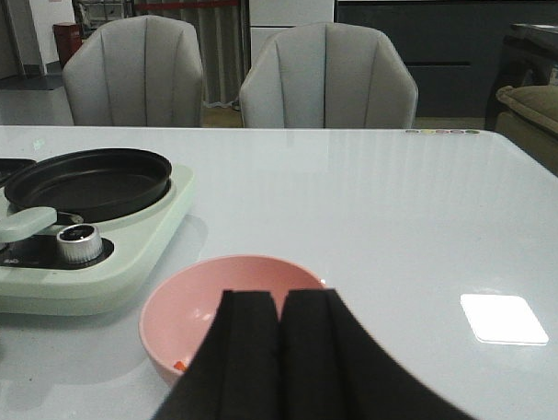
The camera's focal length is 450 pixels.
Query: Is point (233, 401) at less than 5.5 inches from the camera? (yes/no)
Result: yes
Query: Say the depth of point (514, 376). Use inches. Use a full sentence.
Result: From the look of it, point (514, 376) is 13.3 inches from the camera.
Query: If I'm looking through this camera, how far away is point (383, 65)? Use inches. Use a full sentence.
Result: Seen from the camera, point (383, 65) lies at a depth of 45.5 inches.
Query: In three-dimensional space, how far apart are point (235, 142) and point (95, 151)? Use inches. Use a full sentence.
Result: The straight-line distance between point (235, 142) and point (95, 151) is 12.9 inches.
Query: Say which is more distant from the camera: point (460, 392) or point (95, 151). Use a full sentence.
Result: Comparing point (460, 392) with point (95, 151), the object at greater depth is point (95, 151).
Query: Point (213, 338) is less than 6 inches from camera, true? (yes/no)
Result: yes
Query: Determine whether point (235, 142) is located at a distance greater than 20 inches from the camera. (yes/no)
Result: yes
